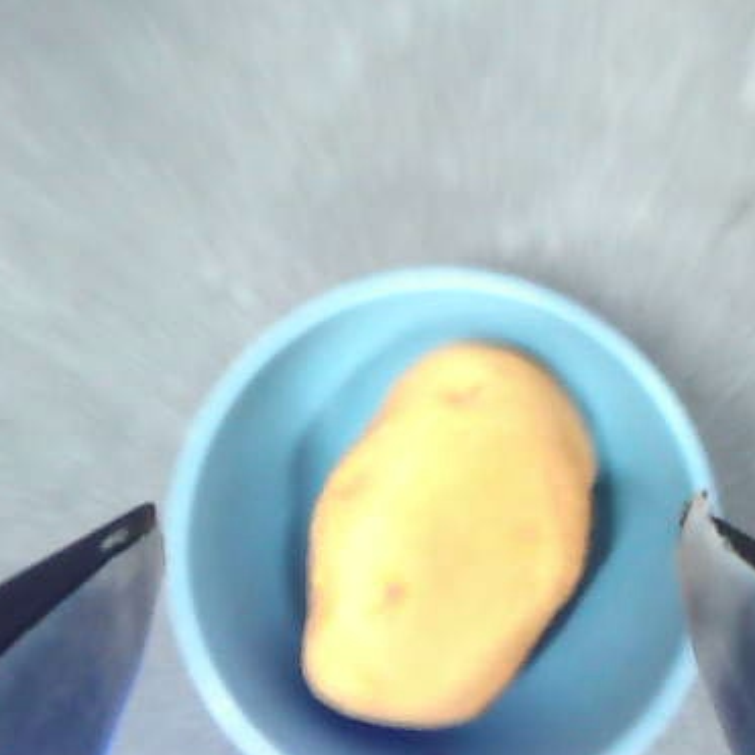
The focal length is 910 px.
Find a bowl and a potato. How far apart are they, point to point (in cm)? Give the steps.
Bowl: pixel (601, 684), depth ≈ 21.6 cm
Potato: pixel (452, 515), depth ≈ 20.3 cm
Difference in the image plane ≈ 5.5 cm
Depth difference = 21.6 - 20.3 = 1.3 cm
Total distance = sqrt(difference in the image plane^2 + depth difference^2) = sqrt(5.5^2 + 1.3^2) = 5.7 cm
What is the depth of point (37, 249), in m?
0.288
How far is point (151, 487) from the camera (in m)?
0.269
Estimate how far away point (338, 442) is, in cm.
25.9
